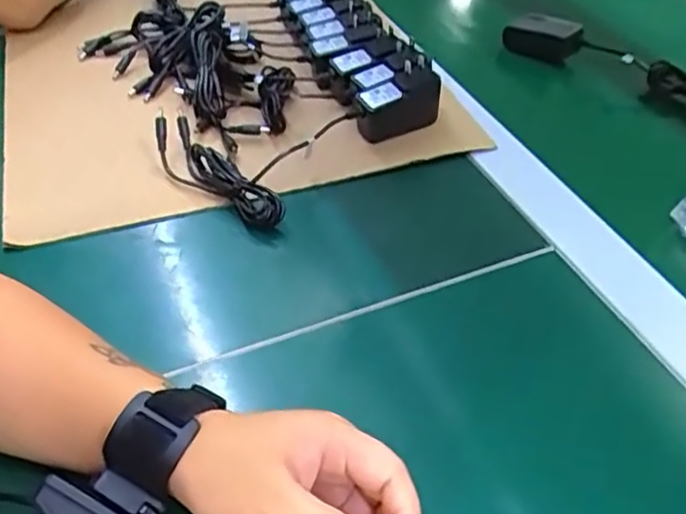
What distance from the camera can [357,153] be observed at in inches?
20.54

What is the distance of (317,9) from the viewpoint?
0.630m

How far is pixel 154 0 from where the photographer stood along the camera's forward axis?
0.694 m

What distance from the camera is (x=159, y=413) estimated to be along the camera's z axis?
289 mm

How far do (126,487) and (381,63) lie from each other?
1.260ft

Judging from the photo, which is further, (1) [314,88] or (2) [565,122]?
(2) [565,122]

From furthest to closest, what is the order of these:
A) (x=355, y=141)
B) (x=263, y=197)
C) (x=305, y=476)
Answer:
1. (x=355, y=141)
2. (x=263, y=197)
3. (x=305, y=476)

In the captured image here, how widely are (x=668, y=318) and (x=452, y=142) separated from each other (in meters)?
0.205

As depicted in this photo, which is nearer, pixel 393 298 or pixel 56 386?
pixel 56 386

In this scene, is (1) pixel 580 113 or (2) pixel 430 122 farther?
(1) pixel 580 113

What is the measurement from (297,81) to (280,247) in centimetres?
18.7

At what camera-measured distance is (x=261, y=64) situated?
60.9 cm

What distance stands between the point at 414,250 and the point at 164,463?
23.2 centimetres

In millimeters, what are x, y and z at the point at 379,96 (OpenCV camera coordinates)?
(29, -127, 514)

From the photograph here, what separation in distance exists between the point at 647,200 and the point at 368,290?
49.6cm

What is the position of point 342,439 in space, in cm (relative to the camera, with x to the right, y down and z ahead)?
(0.0, 7.8, 28.0)

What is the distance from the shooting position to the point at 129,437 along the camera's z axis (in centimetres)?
29.0

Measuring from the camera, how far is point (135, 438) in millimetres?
289

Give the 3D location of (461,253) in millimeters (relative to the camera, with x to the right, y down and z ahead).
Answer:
(85, -2, 464)

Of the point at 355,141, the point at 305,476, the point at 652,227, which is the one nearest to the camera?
the point at 305,476

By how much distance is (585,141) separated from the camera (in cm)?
74.9

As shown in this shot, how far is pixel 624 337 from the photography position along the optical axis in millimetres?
400
